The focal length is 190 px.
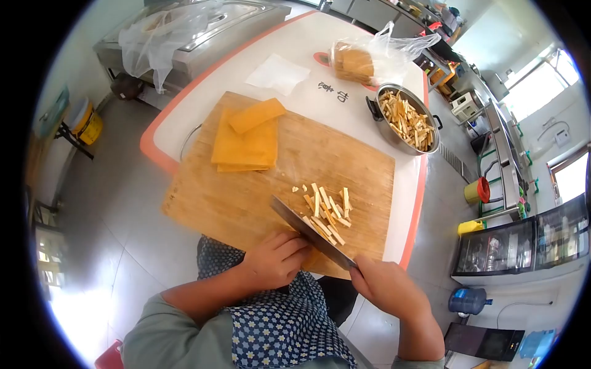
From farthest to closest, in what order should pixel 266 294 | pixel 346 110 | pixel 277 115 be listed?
1. pixel 346 110
2. pixel 277 115
3. pixel 266 294

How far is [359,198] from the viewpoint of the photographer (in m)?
0.420

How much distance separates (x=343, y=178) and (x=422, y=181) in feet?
0.984

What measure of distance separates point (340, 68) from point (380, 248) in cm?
54.5

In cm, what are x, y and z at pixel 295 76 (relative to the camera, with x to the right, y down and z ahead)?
(-5.2, -34.1, 50.4)

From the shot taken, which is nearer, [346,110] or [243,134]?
[243,134]

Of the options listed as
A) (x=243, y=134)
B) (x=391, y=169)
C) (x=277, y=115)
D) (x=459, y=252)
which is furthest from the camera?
(x=459, y=252)

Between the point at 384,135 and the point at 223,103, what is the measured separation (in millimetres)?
446

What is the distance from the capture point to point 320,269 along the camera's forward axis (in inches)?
13.50

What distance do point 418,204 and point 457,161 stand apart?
222.0cm

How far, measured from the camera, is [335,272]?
0.352 m

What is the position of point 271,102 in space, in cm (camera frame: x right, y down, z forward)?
(-9.7, -20.2, 40.5)

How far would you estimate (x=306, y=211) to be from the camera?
0.375m

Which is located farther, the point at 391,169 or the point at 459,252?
the point at 459,252

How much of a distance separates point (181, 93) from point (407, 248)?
777mm

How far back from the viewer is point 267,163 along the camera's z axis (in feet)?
1.206

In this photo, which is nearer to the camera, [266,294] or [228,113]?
[266,294]

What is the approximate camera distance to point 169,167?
12.44 inches

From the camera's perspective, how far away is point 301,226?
1.190ft

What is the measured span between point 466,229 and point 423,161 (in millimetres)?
1695

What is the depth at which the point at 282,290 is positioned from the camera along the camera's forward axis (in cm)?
44.2

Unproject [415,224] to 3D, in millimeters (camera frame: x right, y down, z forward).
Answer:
(296, 106, 484)

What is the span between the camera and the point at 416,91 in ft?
2.266
